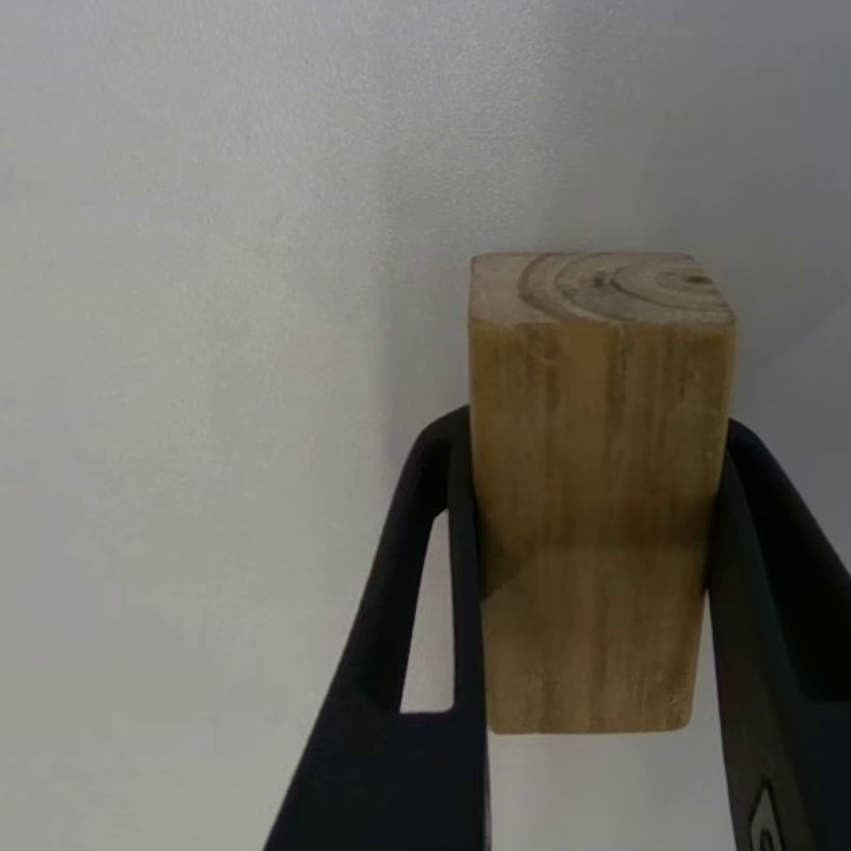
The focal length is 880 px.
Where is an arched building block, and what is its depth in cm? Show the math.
Pixel: (598, 491)
Edge pixels: (476, 493), (716, 493)
Apparent size = 716 - 476 = 240 px
Real size ≈ 2.8 cm
Distance from the camera = focal length · real size / apparent size = 880 · 2.8 / 240 = 10.3 cm
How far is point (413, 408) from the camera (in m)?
0.136
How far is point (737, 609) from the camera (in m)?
0.093
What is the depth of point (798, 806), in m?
0.068
